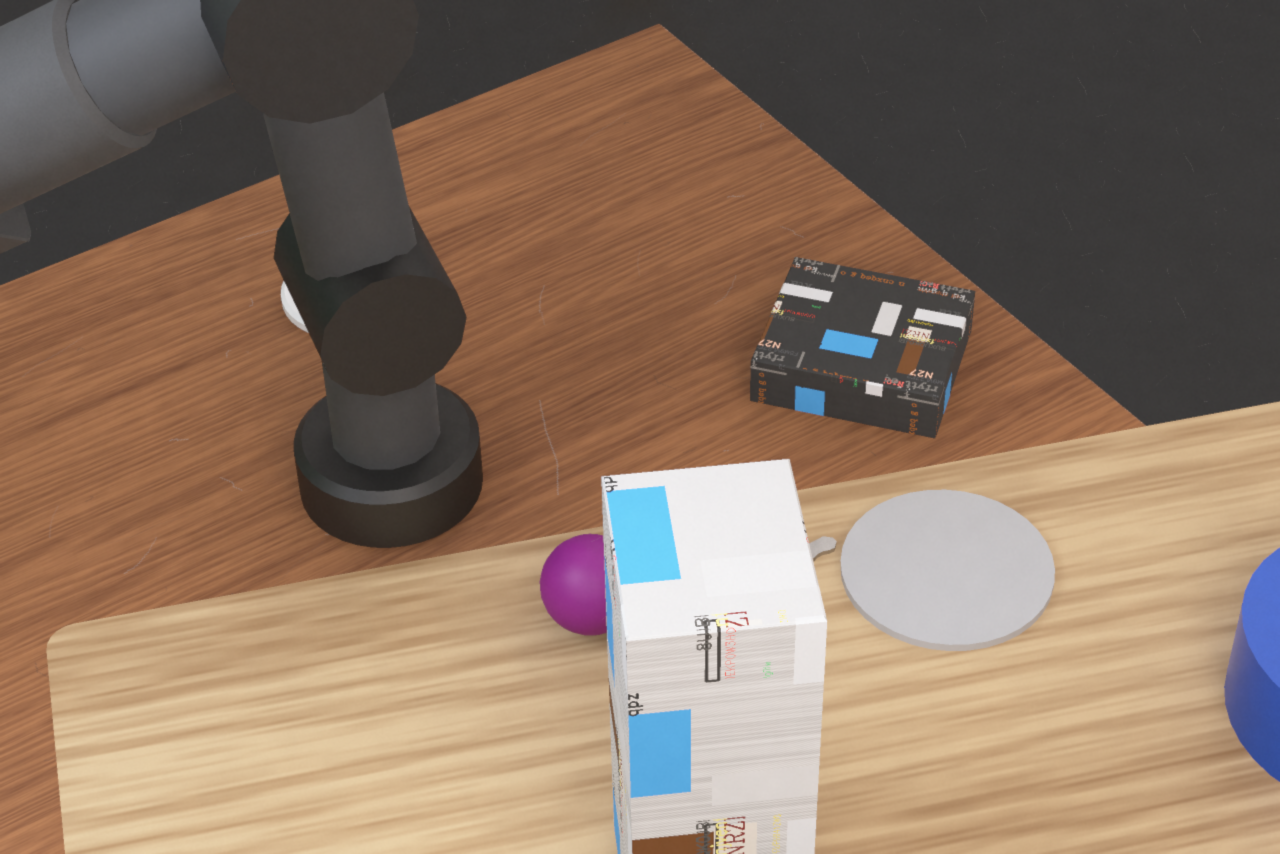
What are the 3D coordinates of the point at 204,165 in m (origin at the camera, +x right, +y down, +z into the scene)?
(-0.482, -0.290, 2.749)

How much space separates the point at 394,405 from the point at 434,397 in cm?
2.7

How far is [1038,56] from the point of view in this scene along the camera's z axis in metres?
2.876

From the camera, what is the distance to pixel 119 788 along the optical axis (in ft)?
3.270

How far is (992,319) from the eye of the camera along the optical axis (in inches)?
47.13

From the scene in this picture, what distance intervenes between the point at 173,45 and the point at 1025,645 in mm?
459

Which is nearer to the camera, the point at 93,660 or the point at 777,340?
the point at 93,660

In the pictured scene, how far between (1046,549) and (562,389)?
241 millimetres

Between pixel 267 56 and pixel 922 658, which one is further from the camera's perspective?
pixel 922 658

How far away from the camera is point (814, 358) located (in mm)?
1138

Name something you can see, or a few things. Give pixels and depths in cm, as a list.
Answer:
- ball (576,585): 102.4 cm

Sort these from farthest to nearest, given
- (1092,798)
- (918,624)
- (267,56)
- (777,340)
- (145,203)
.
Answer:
1. (145,203)
2. (777,340)
3. (918,624)
4. (1092,798)
5. (267,56)

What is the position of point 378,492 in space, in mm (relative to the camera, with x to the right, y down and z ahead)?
(-113, 28, 1068)

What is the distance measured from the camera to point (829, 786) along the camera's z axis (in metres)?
0.992

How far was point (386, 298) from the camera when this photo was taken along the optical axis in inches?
39.37

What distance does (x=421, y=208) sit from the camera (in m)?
1.266

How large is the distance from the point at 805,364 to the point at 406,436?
191 millimetres

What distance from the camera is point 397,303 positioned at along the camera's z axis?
1.004 metres
